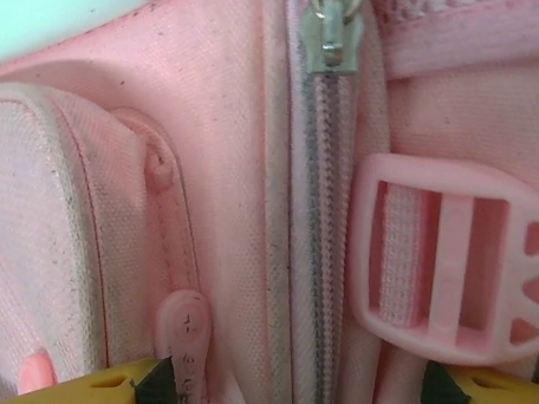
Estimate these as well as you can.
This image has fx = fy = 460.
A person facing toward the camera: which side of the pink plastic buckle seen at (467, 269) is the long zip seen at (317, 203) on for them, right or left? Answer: right
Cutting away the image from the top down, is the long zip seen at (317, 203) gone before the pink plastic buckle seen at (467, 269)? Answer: yes
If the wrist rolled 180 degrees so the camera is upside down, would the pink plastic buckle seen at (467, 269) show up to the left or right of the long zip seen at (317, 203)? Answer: left
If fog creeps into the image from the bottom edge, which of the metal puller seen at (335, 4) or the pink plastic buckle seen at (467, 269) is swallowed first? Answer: the pink plastic buckle
